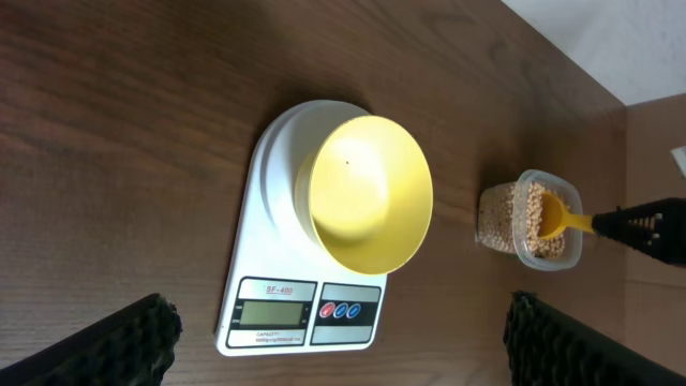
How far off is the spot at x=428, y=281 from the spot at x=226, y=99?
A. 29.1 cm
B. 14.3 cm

A

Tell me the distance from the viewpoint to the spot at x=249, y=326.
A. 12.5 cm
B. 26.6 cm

B

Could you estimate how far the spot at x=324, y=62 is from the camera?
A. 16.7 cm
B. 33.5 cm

B

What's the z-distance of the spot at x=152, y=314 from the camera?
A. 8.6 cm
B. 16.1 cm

A

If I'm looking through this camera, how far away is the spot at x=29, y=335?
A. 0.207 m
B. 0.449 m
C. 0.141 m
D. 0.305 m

A

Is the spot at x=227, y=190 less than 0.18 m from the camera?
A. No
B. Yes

A

